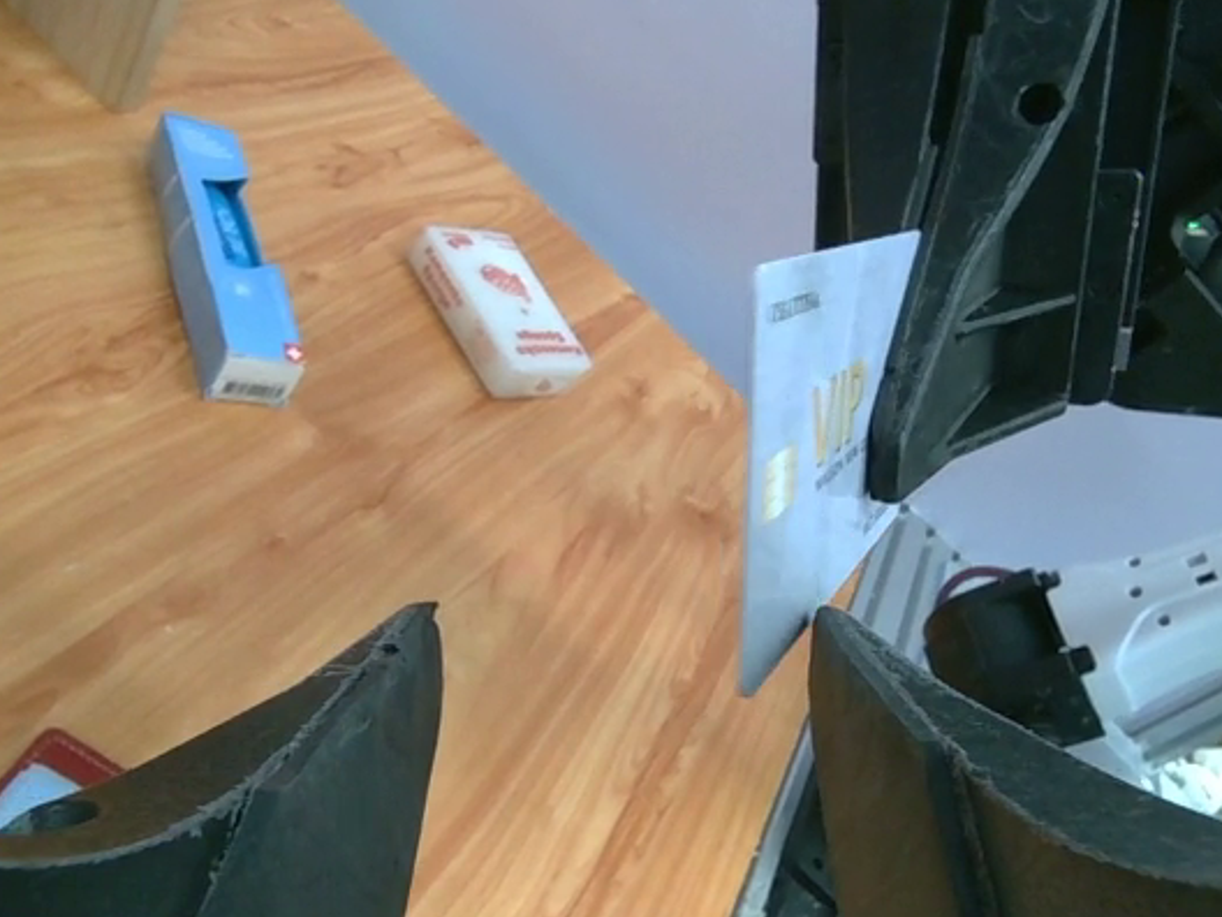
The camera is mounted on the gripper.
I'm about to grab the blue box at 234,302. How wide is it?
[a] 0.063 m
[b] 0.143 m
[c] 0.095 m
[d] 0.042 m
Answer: [d] 0.042 m
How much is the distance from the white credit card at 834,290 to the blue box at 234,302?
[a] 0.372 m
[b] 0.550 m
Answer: [a] 0.372 m
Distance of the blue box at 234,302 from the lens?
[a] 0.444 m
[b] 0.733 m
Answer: [a] 0.444 m
